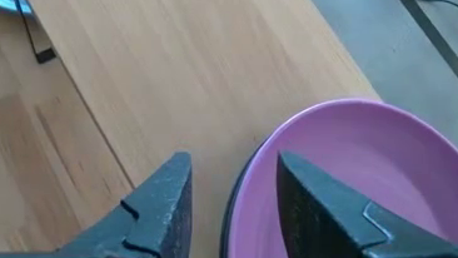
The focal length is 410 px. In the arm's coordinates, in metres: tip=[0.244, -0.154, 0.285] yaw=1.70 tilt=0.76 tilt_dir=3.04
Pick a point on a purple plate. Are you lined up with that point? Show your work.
Purple plate: pixel (364, 140)
Spot straight below the gripper: (142, 234)
Gap right in the image ≈ 0.131 m
Gap up in the image ≈ 0.053 m
Image right, in the arm's axes = (cos(yaw), sin(yaw)) = (cos(1.70), sin(1.70)) = (-0.129, 0.992)
Image up, in the arm's axes = (-sin(yaw), cos(yaw)) = (-0.992, -0.129)
Move = gap right × image right + gap up × image up = 0.131 × (-0.129, 0.992) + 0.053 × (-0.992, -0.129) = (-0.069, 0.123) m
Goal = tip + move = (0.244, -0.154) + (-0.069, 0.123) = (0.175, -0.031) m
Distance to move = √((-0.069)² + 0.123²) = 0.141 m
Lined up (within 0.02 m)? 0.141 ≥ 0.02, so no
